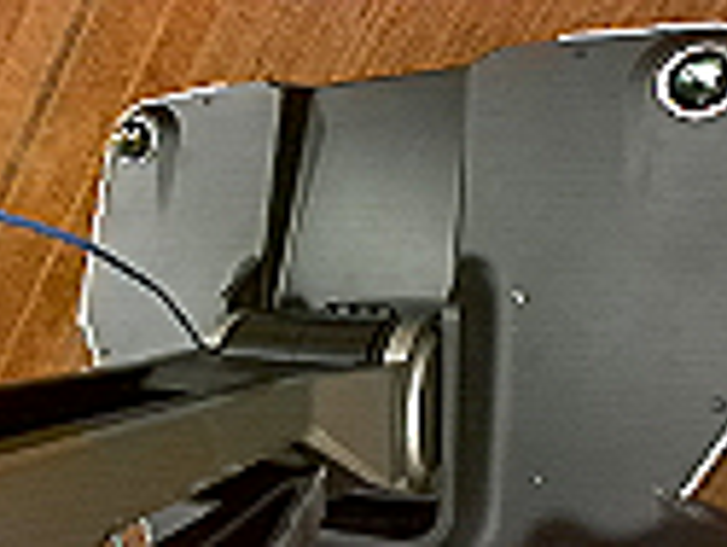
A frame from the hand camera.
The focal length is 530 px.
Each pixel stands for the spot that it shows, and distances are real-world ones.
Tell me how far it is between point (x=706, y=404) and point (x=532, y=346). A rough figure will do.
roughly 5 inches
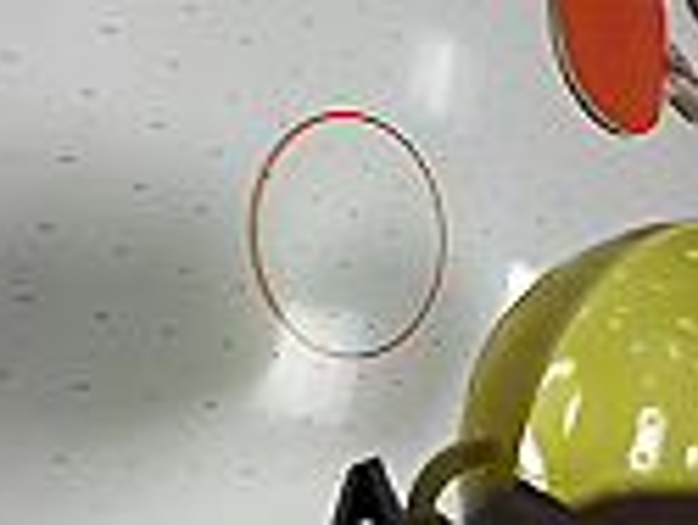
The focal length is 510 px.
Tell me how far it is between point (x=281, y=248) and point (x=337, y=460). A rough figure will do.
roughly 4 inches
